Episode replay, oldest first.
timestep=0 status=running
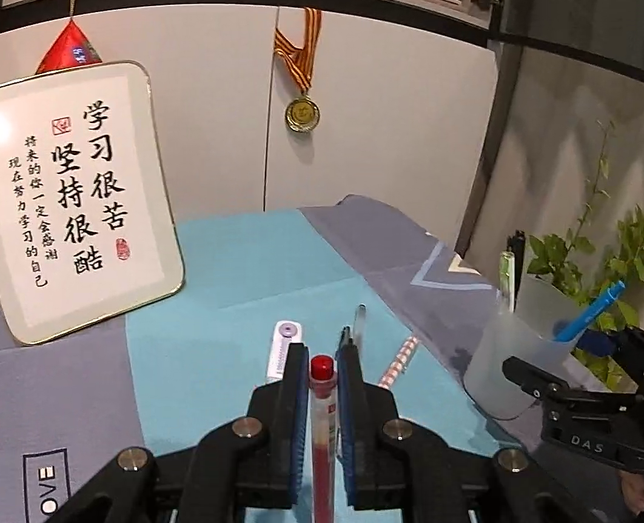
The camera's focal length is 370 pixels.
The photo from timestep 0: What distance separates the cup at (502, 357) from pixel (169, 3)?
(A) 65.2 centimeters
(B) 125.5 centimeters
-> A
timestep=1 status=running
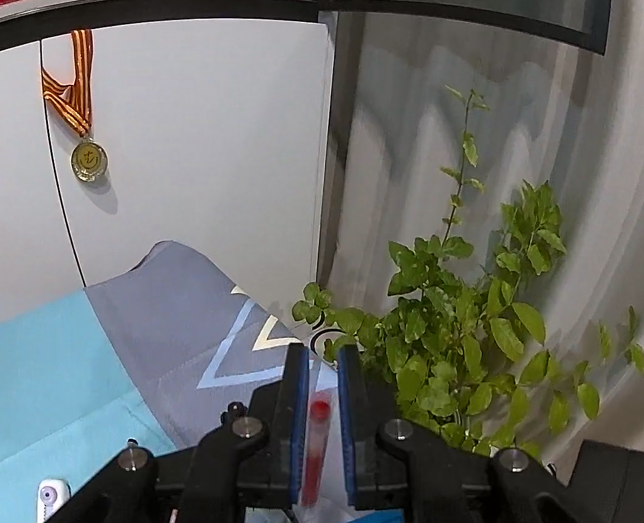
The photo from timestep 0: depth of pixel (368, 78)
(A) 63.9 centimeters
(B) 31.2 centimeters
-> A
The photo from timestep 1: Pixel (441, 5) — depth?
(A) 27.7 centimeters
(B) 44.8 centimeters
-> B
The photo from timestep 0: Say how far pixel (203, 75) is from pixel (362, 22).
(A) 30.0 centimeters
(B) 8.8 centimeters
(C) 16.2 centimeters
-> A
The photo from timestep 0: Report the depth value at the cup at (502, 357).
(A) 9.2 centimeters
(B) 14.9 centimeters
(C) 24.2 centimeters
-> C
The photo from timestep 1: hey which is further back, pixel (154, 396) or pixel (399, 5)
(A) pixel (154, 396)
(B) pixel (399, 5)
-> B
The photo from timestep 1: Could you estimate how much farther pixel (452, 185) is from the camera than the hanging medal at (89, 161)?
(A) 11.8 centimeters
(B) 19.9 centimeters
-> B
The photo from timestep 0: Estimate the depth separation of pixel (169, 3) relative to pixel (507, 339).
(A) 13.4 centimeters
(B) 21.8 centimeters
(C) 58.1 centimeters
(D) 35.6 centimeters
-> B
